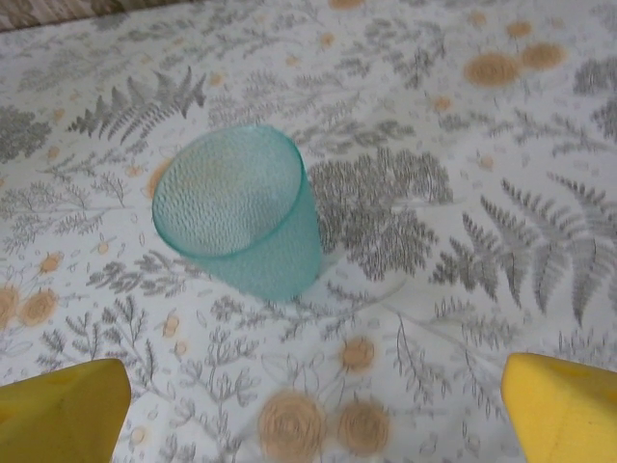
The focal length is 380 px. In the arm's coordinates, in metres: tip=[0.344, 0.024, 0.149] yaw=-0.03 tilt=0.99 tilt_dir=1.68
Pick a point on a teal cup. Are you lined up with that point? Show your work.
Teal cup: pixel (241, 212)
Spot straight below the gripper: (366, 417)
Gap right in the image ~ -0.067 m
Gap up in the image ~ 0.120 m
Image right, in the arm's axes = (cos(yaw), sin(yaw)) = (cos(-0.03), sin(-0.03)) = (1.000, -0.030)
Image up, in the arm's axes = (-sin(yaw), cos(yaw)) = (0.030, 1.000)
Move = gap right * image right + gap up * image up = -0.067 * (1.000, -0.030) + 0.120 * (0.030, 1.000) = (-0.063, 0.122) m
Goal = tip + move = (0.344, 0.024) + (-0.063, 0.122) = (0.281, 0.146) m
Distance to move = sqrt((-0.063)**2 + 0.122**2) = 0.137 m
Lined up (within 0.02 m)? 0.137 >= 0.02, so no
